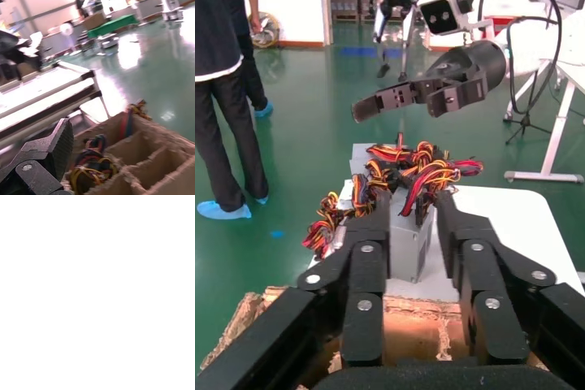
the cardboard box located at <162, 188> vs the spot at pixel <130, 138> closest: The cardboard box located at <162, 188>.
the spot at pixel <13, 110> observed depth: 1.20 m.
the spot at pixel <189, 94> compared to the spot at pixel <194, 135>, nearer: The spot at pixel <194, 135>.
